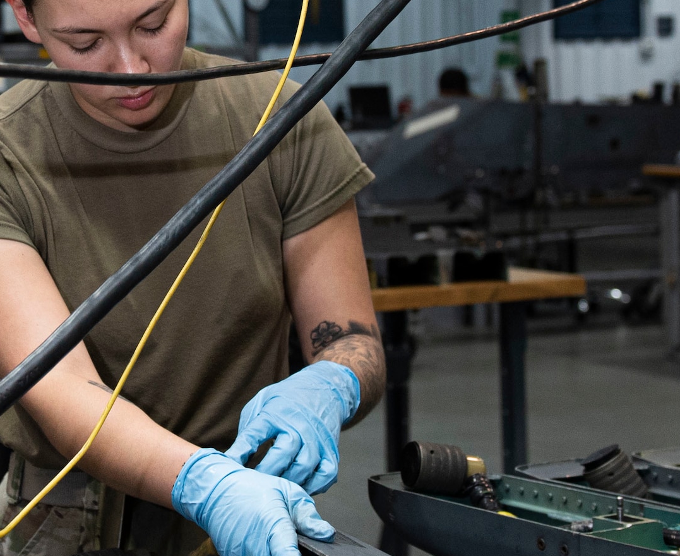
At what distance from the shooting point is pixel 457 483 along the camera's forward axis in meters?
1.32

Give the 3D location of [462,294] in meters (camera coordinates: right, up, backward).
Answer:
(0.25, -0.03, -2.73)

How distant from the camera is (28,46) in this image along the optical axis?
21.3 feet

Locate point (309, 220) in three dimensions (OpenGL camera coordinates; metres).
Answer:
(-0.03, 0.06, -1.29)

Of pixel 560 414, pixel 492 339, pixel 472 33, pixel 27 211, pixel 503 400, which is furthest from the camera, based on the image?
pixel 492 339

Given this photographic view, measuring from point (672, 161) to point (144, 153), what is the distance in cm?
557

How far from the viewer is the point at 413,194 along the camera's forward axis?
5.85 metres

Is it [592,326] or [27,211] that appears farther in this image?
[592,326]

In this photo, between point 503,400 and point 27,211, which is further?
point 503,400

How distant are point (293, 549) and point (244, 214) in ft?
1.32

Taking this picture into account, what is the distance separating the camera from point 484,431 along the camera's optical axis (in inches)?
168

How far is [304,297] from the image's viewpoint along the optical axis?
4.38ft

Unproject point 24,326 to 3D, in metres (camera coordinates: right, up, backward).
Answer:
(-0.27, -0.04, -1.13)

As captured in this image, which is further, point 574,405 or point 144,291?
point 574,405

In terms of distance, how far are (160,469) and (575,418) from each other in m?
3.46

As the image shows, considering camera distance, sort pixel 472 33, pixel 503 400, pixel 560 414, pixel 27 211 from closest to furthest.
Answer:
pixel 472 33 < pixel 27 211 < pixel 503 400 < pixel 560 414

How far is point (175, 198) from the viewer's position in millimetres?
1249

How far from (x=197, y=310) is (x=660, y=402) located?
11.8 ft

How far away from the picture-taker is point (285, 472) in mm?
1140

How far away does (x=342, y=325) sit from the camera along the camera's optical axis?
1.34 m

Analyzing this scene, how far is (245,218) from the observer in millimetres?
1264

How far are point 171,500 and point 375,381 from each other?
0.98 feet

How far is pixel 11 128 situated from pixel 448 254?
1643 mm
